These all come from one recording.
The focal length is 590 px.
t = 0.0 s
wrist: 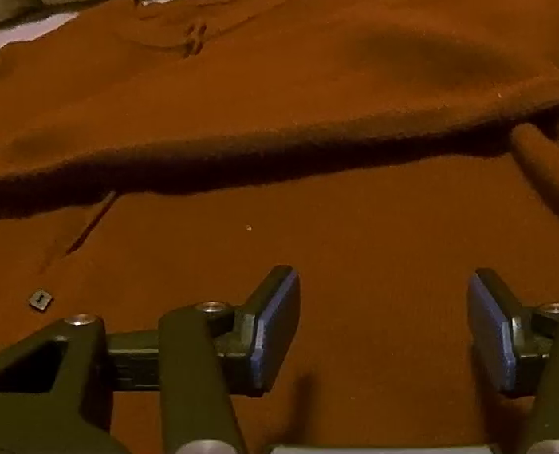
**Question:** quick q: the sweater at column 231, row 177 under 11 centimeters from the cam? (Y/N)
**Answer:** N.

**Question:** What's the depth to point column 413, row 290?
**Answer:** Approximately 19.6 centimeters.

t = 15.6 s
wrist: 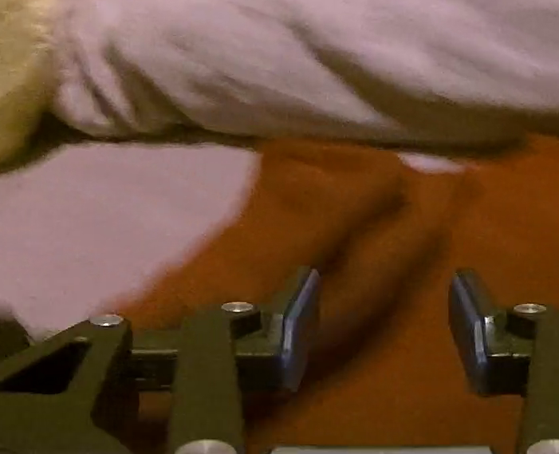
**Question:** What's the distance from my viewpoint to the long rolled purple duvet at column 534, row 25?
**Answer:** Depth: 35.8 centimeters.

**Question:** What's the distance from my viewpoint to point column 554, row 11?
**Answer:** Approximately 35.0 centimeters.

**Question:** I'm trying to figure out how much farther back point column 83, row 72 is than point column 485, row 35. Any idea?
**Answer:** Around 22.8 centimeters deeper.

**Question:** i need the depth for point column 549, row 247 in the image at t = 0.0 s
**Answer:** Estimated at 19.2 centimeters.

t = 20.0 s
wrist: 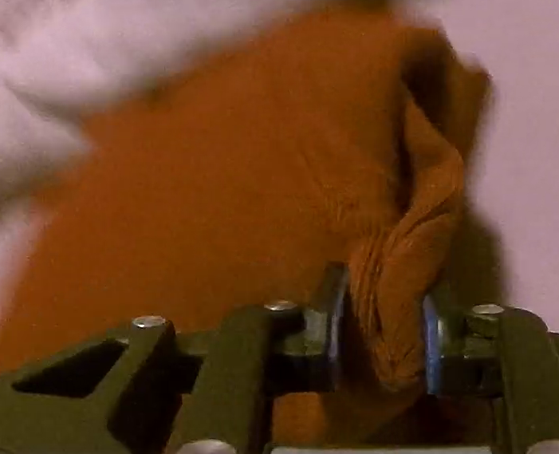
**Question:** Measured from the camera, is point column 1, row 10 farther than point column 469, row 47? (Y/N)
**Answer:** Y.

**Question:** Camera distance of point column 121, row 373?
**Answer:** The camera is 7.9 centimeters from point column 121, row 373.

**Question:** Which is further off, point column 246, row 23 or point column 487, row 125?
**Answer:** Looks like point column 246, row 23.

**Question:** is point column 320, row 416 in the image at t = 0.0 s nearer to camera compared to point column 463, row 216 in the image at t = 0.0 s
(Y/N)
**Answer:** Y.

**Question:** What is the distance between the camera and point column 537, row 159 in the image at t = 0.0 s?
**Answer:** Point column 537, row 159 in the image at t = 0.0 s sits about 21.1 centimeters away.

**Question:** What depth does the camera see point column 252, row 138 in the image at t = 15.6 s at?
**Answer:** The depth is 52.4 centimeters.

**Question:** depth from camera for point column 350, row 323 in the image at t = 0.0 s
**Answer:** Somewhere near 19.4 centimeters.

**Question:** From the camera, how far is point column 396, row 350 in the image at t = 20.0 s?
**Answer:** I'd say 12.4 centimeters.

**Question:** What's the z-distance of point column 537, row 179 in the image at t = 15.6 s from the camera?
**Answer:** It's roughly 33.1 centimeters from the lens.

